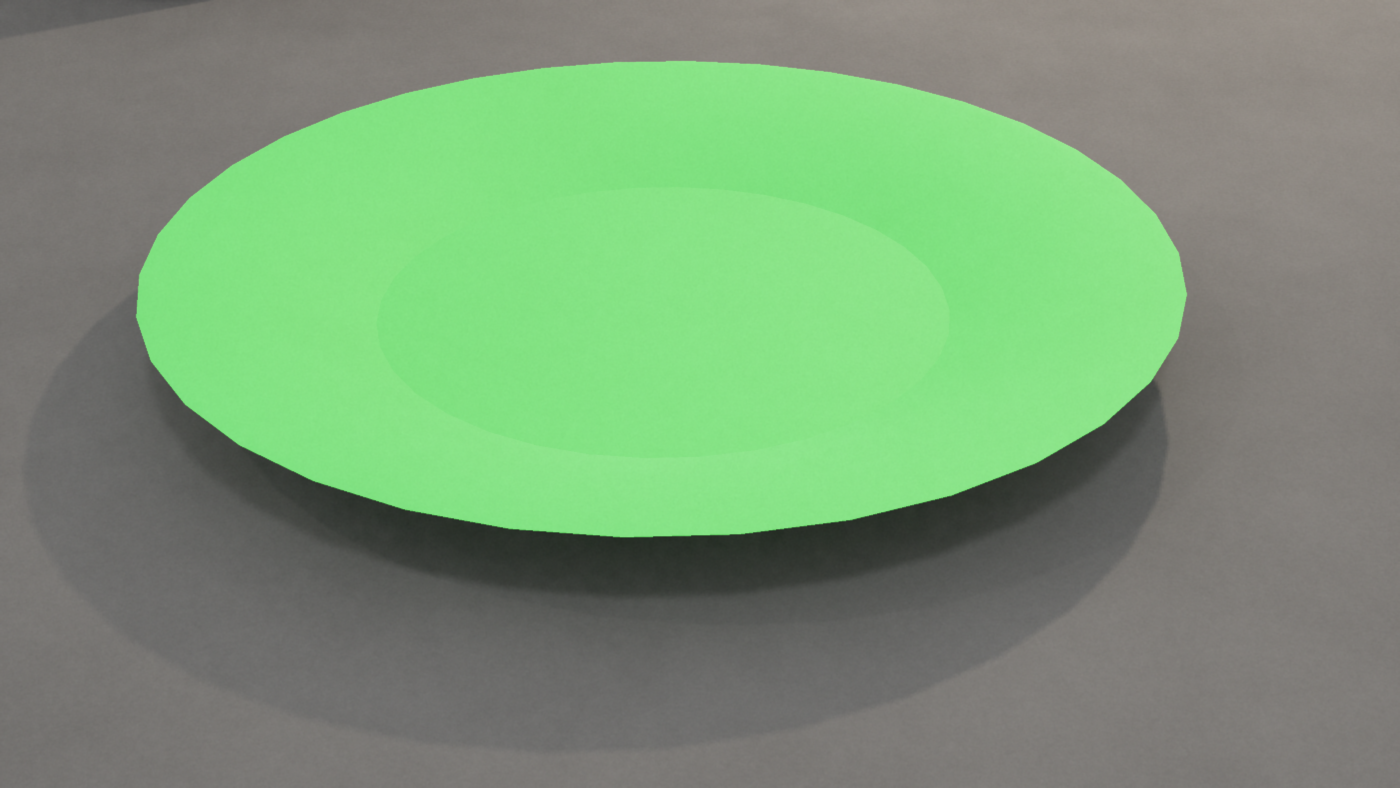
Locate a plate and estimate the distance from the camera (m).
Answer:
[661, 299], 0.349 m

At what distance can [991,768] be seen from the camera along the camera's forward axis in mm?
245

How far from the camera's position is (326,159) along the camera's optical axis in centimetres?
37.9

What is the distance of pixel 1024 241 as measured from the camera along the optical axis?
1.162ft

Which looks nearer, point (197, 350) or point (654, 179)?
point (197, 350)

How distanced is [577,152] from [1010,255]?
9.7cm

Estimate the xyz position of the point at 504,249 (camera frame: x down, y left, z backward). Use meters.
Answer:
(-0.028, 0.038, -0.367)

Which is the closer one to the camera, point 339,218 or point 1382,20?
point 339,218

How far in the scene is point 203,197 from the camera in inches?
14.09

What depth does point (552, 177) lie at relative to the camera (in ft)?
1.281

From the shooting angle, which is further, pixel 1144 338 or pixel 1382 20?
pixel 1382 20

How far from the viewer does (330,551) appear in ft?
0.942

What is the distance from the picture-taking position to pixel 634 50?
0.472 meters

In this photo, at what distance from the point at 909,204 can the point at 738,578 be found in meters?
0.121

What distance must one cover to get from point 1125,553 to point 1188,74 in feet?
0.677

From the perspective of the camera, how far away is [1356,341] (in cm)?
34.3

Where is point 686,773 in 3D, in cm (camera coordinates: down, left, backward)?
(4.9, 0.2, -24.4)

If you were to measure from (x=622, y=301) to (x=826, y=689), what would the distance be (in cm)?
11.1
